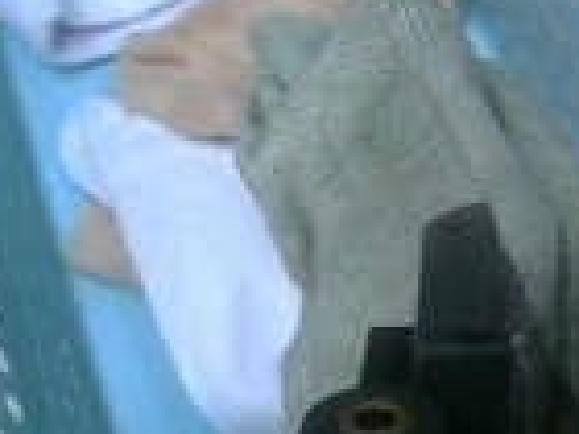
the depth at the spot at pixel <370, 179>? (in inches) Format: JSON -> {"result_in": 4.9}
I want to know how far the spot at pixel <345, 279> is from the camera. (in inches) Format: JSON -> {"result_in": 4.8}
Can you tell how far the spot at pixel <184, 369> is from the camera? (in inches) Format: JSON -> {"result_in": 10.7}
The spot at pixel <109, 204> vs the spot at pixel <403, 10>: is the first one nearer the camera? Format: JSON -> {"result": false}
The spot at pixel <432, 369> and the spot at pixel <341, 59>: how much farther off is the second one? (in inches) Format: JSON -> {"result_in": 2.4}
